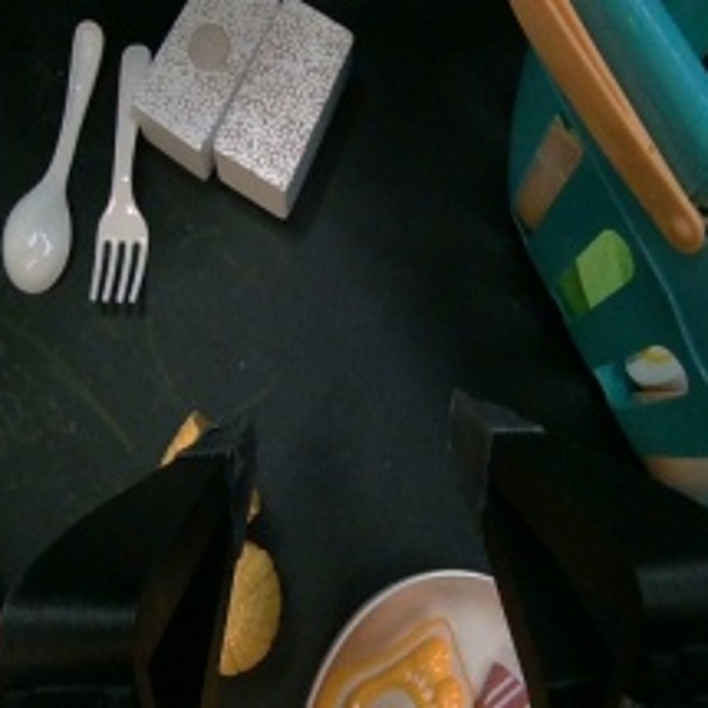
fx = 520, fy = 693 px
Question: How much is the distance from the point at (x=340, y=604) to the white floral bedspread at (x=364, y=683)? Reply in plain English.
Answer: This image doesn't seem to have a white floral bedspread in it.

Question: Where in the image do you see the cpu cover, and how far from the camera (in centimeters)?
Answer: No cpu cover in view, so I can't say.

